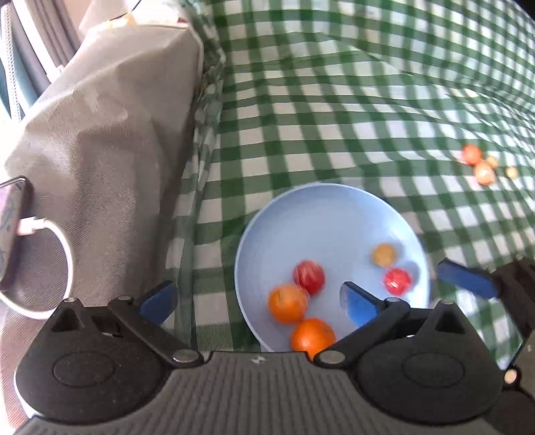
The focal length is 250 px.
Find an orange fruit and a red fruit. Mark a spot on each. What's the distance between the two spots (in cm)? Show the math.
Orange fruit: at (313, 336), depth ≈ 18.4 cm
Red fruit: at (309, 277), depth ≈ 21.7 cm
Gap across the image ≈ 4.3 cm
Depth gap = 21.7 − 18.4 = 3.3 cm
Straight-line distance = √(gap across the image² + depth gap²) = √(4.3² + 3.3²) = 5.4 cm
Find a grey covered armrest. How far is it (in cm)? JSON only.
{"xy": [100, 134], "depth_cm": 17.0}
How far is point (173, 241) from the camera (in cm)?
24.2
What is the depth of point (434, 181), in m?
0.300
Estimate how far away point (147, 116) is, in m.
0.218
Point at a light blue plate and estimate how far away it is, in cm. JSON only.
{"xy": [321, 214], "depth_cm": 26.6}
